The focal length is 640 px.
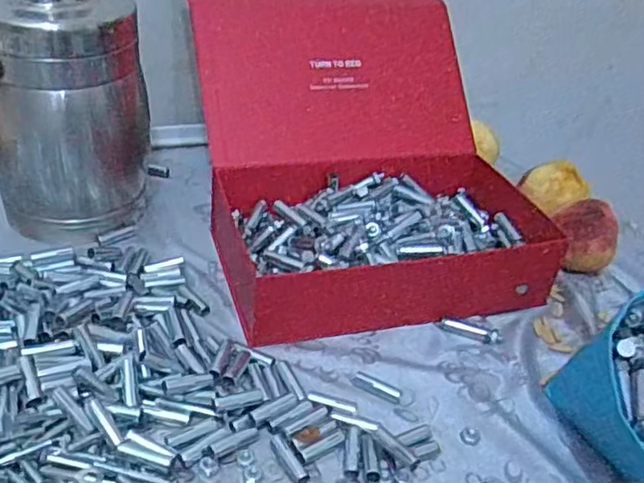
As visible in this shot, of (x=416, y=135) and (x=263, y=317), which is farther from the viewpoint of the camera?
(x=416, y=135)

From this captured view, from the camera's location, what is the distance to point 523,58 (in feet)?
3.623

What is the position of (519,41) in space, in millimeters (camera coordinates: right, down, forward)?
(323, -328, 1106)

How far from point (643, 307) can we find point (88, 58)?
1.657ft

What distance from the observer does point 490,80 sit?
1167 mm

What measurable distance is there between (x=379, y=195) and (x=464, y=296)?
0.139m

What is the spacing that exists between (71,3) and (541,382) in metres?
0.518

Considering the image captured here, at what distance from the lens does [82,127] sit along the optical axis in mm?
592

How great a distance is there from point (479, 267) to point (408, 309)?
74mm

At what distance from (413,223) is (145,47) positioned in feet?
1.400

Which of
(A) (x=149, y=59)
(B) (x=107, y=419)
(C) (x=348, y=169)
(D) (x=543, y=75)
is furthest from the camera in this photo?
(D) (x=543, y=75)

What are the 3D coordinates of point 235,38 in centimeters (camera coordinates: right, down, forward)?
(-9.0, -20.7, 66.2)

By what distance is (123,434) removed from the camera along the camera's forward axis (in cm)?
43.6

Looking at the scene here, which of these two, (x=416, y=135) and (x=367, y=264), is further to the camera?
(x=416, y=135)

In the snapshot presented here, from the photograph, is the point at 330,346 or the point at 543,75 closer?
the point at 330,346

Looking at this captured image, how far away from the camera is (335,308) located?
1.869 feet

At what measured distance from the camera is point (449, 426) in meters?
0.497

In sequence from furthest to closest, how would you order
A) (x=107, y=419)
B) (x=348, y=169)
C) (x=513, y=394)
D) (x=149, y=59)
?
1. (x=149, y=59)
2. (x=348, y=169)
3. (x=513, y=394)
4. (x=107, y=419)

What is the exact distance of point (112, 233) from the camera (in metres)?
0.637

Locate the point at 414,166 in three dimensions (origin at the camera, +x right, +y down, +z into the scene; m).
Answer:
(0.098, -0.080, 0.706)

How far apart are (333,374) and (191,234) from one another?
23.6 cm

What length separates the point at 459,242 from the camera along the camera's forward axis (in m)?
0.613

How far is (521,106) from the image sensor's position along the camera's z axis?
1150mm
